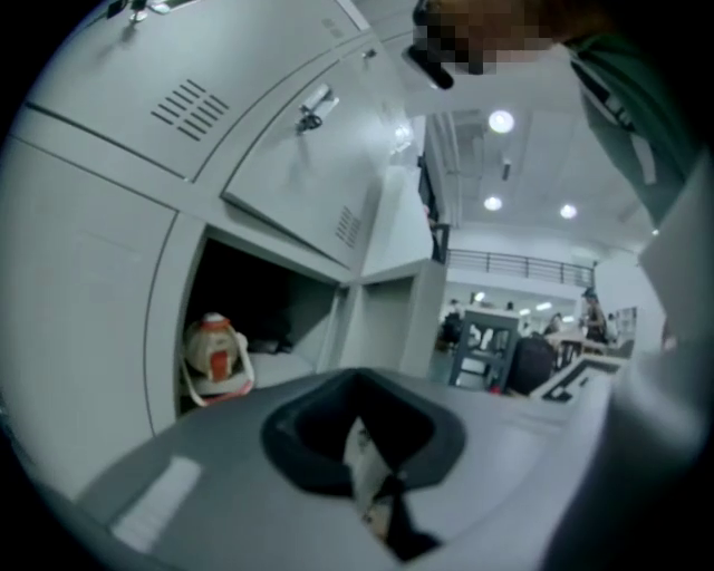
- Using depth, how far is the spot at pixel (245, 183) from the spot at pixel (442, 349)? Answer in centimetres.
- Roughly 479.7 cm
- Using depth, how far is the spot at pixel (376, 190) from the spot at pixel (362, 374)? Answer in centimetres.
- Roughly 40.6 cm
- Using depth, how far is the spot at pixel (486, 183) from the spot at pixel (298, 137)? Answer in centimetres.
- Roughly 651.3 cm
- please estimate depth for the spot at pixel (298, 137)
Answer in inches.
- Roughly 7.0 in
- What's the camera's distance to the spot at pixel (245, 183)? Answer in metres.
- Roughly 0.142 m
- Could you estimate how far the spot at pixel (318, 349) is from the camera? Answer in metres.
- Roughly 0.390 m
